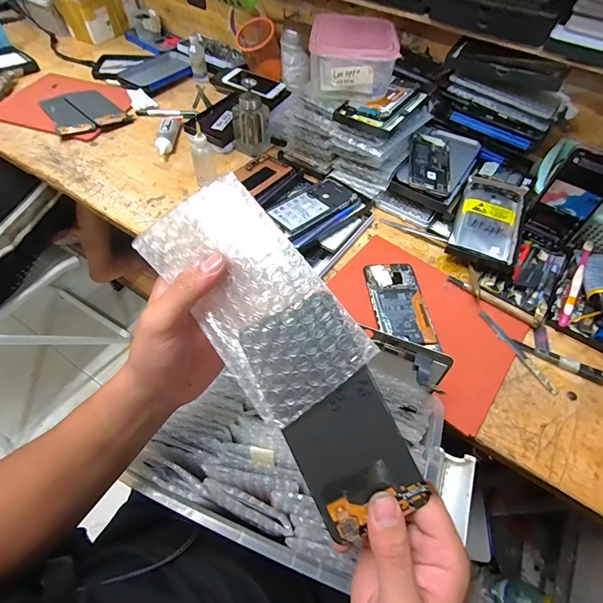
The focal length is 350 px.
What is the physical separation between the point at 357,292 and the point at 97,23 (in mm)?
938

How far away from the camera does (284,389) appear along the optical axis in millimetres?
232

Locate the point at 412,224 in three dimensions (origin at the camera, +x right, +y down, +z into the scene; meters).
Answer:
(0.185, -0.128, 0.581)

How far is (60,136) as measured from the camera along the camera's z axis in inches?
25.96

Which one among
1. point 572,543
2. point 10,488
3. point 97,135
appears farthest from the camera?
point 97,135

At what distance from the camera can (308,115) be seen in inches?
22.22

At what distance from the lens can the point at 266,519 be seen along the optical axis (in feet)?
1.017

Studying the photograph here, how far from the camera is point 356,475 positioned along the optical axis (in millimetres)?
232

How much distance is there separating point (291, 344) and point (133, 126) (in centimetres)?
68.6

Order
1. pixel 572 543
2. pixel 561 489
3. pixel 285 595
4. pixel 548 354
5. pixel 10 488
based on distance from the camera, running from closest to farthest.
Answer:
pixel 10 488, pixel 285 595, pixel 561 489, pixel 548 354, pixel 572 543

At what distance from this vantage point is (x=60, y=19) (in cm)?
83.7

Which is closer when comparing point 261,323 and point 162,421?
point 261,323

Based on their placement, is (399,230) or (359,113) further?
(399,230)

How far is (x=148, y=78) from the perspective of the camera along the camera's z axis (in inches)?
30.36

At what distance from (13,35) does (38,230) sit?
0.517 metres

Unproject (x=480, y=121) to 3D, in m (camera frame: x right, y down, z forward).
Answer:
(0.303, -0.305, 0.593)

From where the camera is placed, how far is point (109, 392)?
0.262 metres

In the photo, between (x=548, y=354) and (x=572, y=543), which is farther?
(x=572, y=543)

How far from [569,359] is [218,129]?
0.674m

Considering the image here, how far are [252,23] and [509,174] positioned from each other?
2.062ft

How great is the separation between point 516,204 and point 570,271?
127 millimetres

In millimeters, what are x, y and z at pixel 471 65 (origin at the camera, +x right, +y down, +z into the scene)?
(282, -392, 582)

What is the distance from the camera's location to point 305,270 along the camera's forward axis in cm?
24.1
